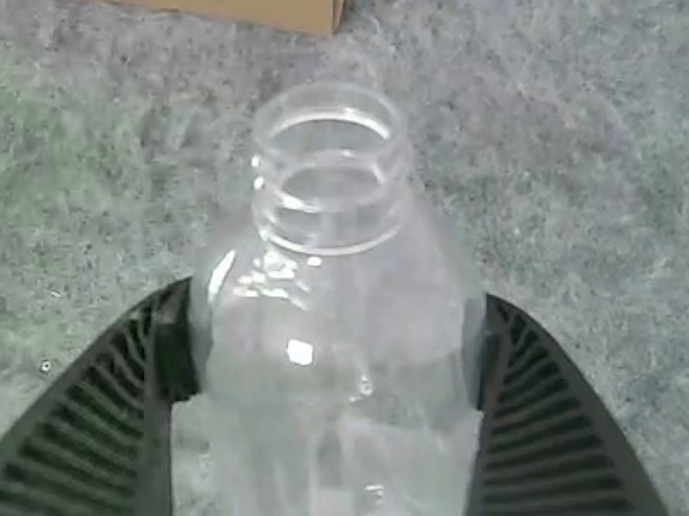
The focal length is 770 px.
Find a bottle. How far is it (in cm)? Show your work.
Pixel: (335, 306)
Opposite edges: (194, 341), (479, 341)
Span in the image = 479 - 194 = 285 px
True span ≈ 4.7 cm
Depth = focal length × true span / span in the image = 770 × 4.7 / 285 = 12.7 cm
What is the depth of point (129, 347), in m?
0.115
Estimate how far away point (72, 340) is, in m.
0.238
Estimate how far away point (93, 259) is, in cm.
24.1
